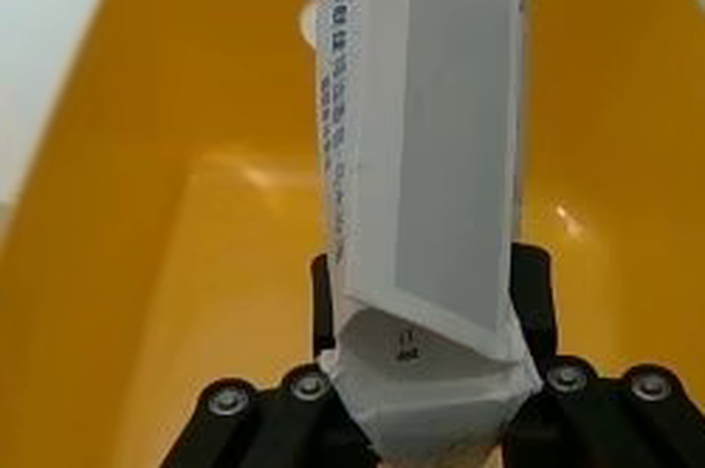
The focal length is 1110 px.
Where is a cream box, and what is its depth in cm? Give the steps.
Position in the image: (424, 136)
Endpoints: (321, 202), (516, 197)
Size in the image = sqrt((516 - 321)^2 + (202 - 197)^2) = 195 px
Physical size: about 2.6 cm
Distance from the camera = focal length * physical size / size in the image = 1110 * 2.6 / 195 = 14.8 cm
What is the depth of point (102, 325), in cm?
37.6
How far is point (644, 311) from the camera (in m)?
0.402
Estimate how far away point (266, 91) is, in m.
0.431
